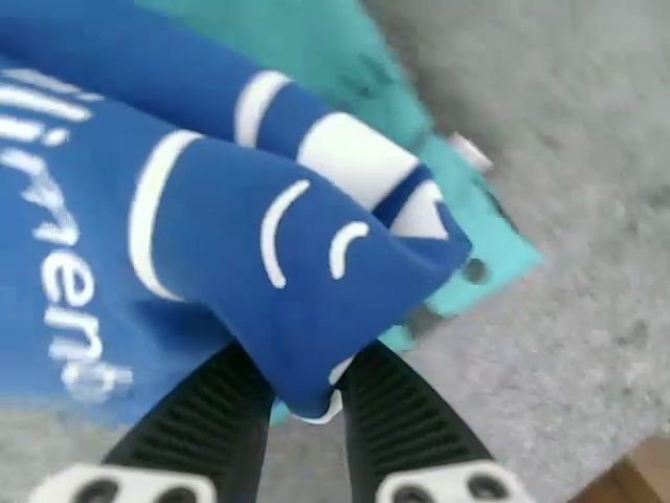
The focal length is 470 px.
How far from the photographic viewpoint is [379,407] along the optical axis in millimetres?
96

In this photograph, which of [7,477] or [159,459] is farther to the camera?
[7,477]

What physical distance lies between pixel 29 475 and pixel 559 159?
328 mm

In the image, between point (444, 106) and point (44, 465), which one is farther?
point (44, 465)

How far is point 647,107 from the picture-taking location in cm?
21.5

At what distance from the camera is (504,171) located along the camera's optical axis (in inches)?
8.73

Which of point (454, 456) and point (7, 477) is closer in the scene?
point (454, 456)

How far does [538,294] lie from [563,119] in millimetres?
84

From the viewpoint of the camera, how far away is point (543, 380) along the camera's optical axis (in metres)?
0.25

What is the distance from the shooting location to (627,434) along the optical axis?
0.26 meters

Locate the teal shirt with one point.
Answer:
(347,63)

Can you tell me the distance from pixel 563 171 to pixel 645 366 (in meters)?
0.11

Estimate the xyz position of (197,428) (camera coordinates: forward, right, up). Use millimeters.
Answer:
(88, -27, -33)

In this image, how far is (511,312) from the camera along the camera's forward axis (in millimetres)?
238

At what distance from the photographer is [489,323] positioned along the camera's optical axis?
0.786 ft

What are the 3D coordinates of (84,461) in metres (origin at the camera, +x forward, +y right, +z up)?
(0.261, -0.144, -0.116)

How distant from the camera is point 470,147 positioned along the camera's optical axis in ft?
0.71
